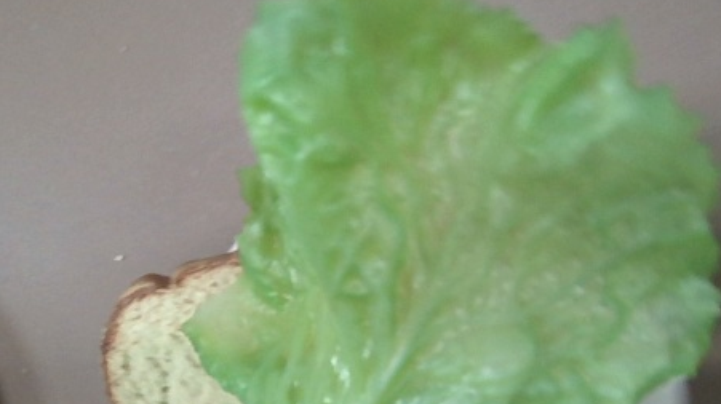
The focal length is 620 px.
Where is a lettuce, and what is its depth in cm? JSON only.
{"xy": [478, 241], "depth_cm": 12.5}
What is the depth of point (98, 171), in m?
0.302
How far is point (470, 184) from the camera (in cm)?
12.5
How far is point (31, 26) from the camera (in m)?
0.300
